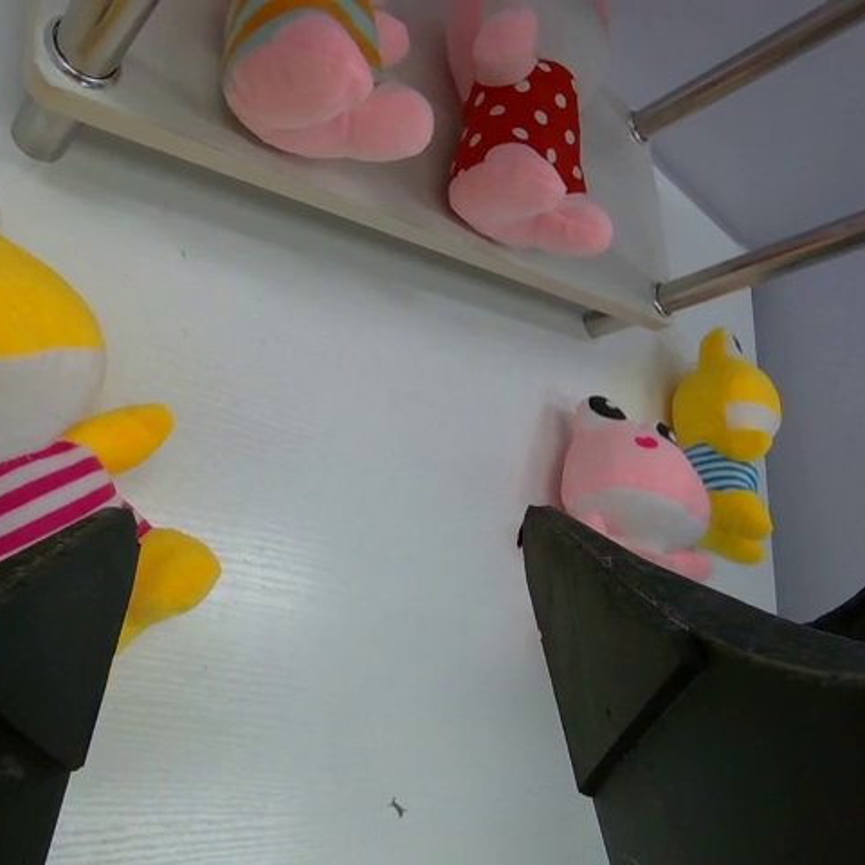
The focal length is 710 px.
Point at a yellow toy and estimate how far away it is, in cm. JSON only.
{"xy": [725, 404], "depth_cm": 60.2}
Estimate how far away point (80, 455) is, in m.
0.256
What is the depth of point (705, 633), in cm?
7.9
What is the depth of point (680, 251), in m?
0.763
